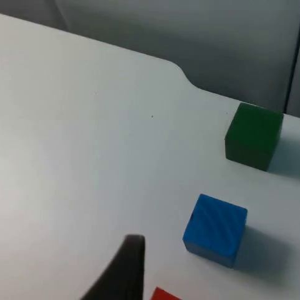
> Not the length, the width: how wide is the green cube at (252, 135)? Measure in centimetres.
5.3 centimetres
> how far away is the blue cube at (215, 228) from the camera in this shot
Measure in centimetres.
36.3 centimetres
